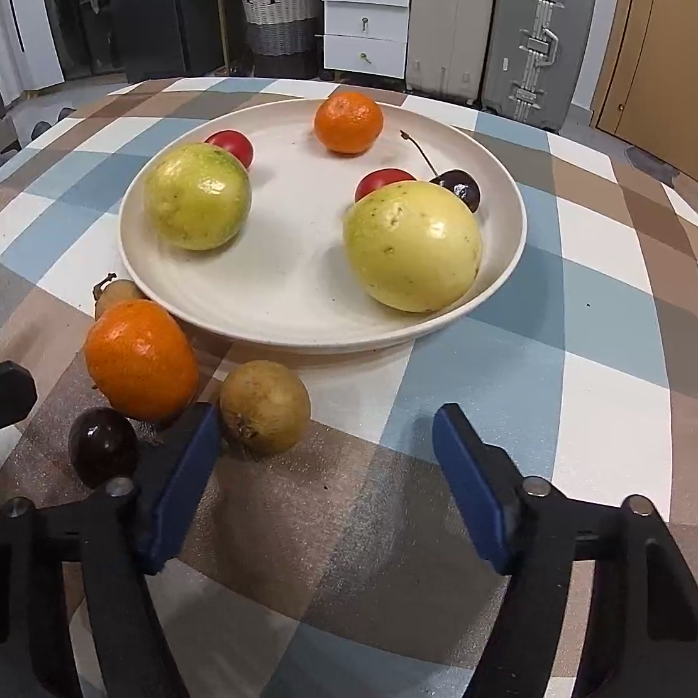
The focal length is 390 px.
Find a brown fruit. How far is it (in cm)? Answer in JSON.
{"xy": [266, 406], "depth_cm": 10.7}
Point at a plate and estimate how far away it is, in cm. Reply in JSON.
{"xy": [491, 283], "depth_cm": 13.2}
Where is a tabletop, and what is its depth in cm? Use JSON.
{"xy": [623, 321], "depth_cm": 15.3}
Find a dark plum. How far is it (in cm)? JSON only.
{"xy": [102, 447], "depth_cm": 9.9}
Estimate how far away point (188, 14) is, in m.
1.323
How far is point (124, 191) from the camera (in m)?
0.221
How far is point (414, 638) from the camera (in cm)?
8.4
